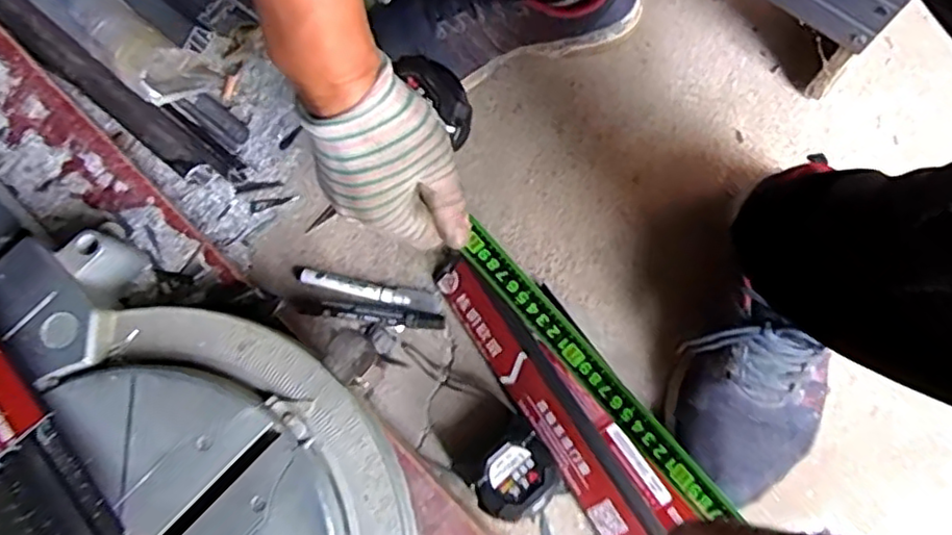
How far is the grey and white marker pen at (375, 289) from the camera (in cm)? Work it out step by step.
Edge pixels: (295, 277), (442, 306)
True span across the line of sight ≈ 13.2 cm
Span in pixels = √((442 - 295)² + (306 - 277)²) = 150 px
Focal length ≈ 670 px
Distance from the camera = focal length · true span / span in pixels = 670 · 13.2 / 150 = 59.0 cm
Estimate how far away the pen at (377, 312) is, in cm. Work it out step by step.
Edge pixels: (294, 306), (445, 321)
True span across the line of sight ≈ 13.1 cm
Span in pixels = √((445 - 294)² + (321 - 306)²) = 152 px
Distance from the camera = focal length · true span / span in pixels = 670 · 13.1 / 152 = 57.7 cm
